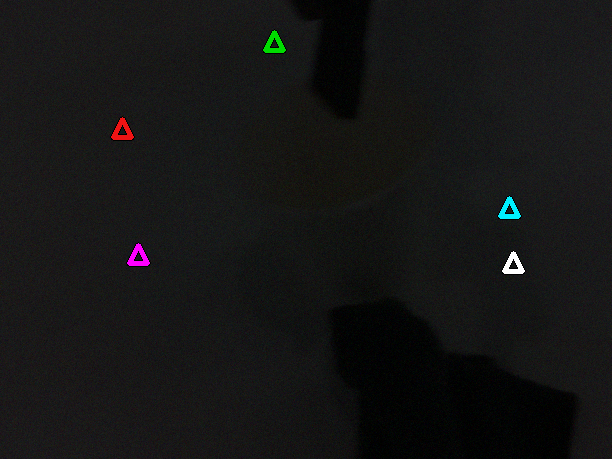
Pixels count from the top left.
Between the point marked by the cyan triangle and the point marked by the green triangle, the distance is 0.207 meters.
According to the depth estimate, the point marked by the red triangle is 0.371 meters from the camera.
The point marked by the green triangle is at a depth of 0.393 meters.
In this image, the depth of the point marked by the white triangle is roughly 0.246 meters.
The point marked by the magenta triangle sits 0.299 meters from the camera.
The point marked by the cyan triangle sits 0.264 meters from the camera.
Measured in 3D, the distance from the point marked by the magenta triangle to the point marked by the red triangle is 0.109 meters.
